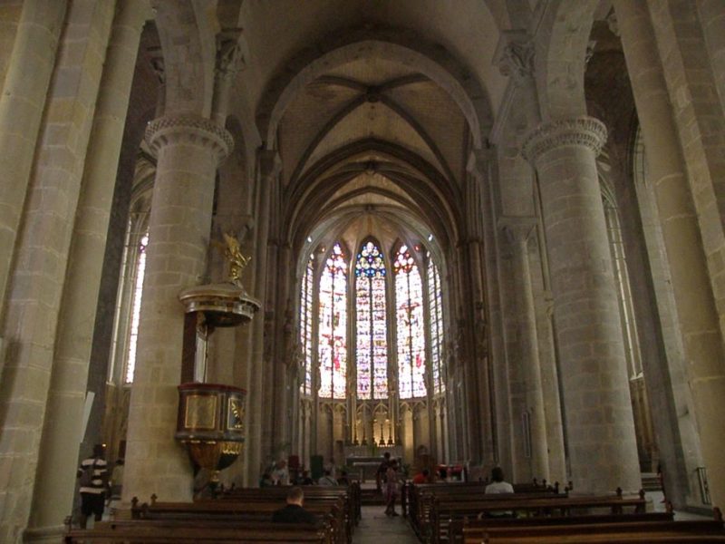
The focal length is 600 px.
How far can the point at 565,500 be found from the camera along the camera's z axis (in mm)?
6871

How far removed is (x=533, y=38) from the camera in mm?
11188

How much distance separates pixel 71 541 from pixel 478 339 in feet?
62.6

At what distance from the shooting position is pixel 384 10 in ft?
55.3

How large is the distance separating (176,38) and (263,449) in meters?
13.3

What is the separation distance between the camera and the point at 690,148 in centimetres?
566

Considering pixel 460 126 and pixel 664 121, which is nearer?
pixel 664 121

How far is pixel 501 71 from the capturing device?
12.0 meters

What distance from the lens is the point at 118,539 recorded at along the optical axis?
4379 mm

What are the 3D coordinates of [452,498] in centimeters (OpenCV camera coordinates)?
(127, 318, 845)

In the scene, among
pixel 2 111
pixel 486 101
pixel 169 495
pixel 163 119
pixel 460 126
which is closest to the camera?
pixel 2 111

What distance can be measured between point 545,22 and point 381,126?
13.7 meters

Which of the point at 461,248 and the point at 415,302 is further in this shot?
the point at 415,302

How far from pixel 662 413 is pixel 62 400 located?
1258cm

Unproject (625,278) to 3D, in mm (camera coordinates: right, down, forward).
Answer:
(10265, 265, 23406)

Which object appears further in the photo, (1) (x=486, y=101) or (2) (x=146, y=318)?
(1) (x=486, y=101)

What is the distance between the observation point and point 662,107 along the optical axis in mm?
6102

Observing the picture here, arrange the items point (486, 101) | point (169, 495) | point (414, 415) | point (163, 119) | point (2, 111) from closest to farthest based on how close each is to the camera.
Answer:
point (2, 111), point (169, 495), point (163, 119), point (486, 101), point (414, 415)

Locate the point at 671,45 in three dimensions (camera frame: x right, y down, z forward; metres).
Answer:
(3.03, -2.21, 5.87)

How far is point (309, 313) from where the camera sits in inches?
1350

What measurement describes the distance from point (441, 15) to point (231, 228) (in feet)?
25.8

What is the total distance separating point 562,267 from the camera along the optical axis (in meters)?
9.36

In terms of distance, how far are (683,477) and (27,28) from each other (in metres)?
13.9
